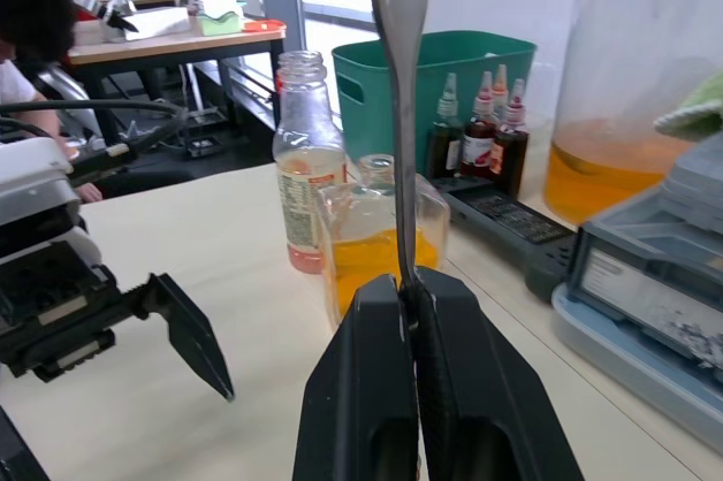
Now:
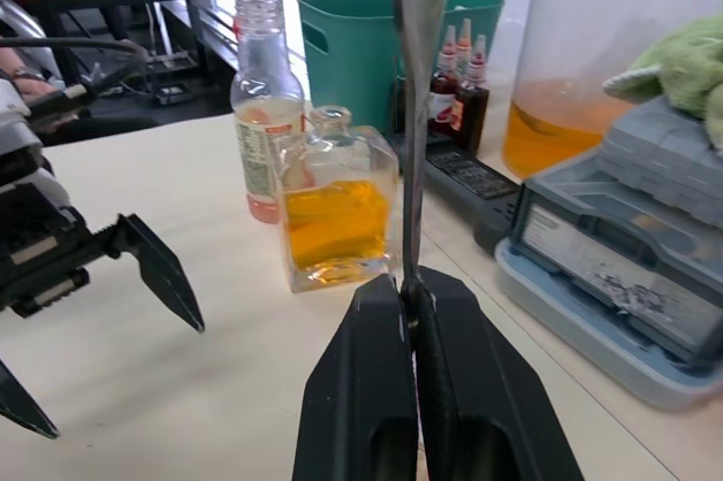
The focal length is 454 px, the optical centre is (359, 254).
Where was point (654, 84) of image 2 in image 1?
[712, 121]
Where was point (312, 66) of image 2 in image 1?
[347, 116]
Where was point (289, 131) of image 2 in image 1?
[332, 181]
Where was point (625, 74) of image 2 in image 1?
[678, 111]
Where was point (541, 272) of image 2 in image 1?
[605, 320]
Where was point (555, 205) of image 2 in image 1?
[618, 249]
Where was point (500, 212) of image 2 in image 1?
[552, 257]
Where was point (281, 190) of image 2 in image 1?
[329, 240]
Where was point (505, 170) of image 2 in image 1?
[550, 213]
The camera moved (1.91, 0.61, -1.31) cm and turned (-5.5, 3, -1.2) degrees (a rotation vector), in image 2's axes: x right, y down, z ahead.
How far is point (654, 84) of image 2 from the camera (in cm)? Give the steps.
In image 1: (712, 121)
Lens distortion: small
Without the rotation = (712, 121) rotated by (5.5, -3, 1.2) degrees = (689, 86)
Parallax in x = 689 − 654 = 35 px
Pixels from centre = 689 − 359 = 330 px
Depth = (focal length × move right − pixels from centre × move ahead) ÷ parallax = (454 × 1.91 − 330 × (-1.31)) ÷ 35 = (867.14 − (-432.3)) ÷ 35 = 1299.44 ÷ 35 = 37.1 cm
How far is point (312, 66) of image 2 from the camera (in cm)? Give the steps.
In image 1: (347, 116)
Lens distortion: small
Without the rotation = (347, 116) rotated by (5.5, -3, 1.2) degrees = (326, 66)
Parallax in x = 326 − 312 = 14 px
Pixels from centre = 326 − 359 = -33 px
Depth = (focal length × move right − pixels from centre × move ahead) ÷ parallax = (454 × 1.91 − (-33) × (-1.31)) ÷ 14 = (867.14 − 43.23) ÷ 14 = 823.91 ÷ 14 = 58.9 cm
